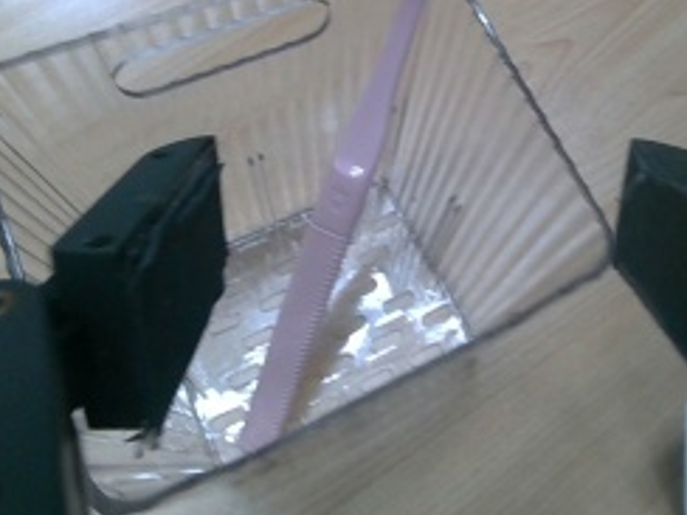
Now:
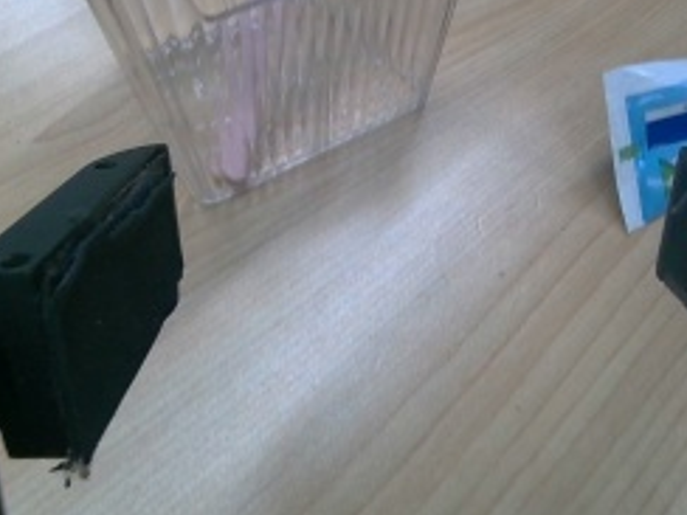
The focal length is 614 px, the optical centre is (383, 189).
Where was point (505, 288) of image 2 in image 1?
out of view
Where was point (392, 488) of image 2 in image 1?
out of view
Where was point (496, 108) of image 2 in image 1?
[555, 368]
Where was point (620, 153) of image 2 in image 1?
out of view
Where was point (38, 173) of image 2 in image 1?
hidden
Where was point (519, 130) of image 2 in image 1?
[578, 400]
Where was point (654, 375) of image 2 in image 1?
out of view
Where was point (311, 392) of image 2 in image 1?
out of view
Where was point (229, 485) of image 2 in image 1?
out of view
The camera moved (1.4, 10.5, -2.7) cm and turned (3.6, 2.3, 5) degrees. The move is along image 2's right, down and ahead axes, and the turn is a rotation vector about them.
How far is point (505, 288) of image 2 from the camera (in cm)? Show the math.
In image 1: out of view, so can't triangulate
Depth by eye ~ 20.7 cm
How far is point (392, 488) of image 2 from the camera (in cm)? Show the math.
In image 1: out of view, so can't triangulate
Depth by eye ~ 17.4 cm
